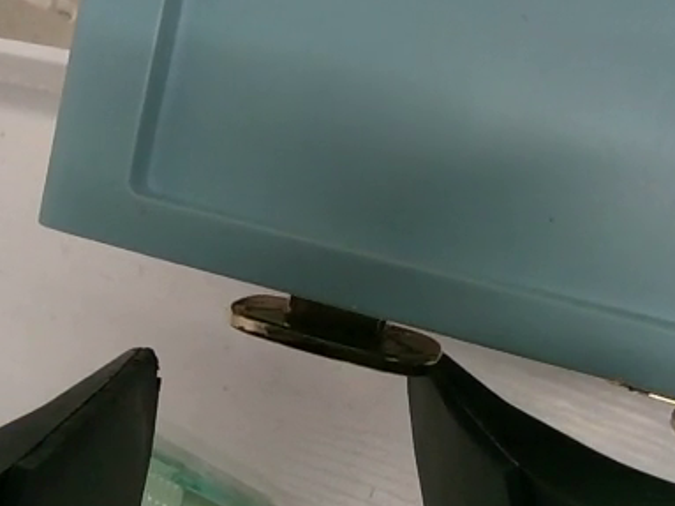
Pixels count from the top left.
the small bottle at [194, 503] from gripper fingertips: 0.126 metres
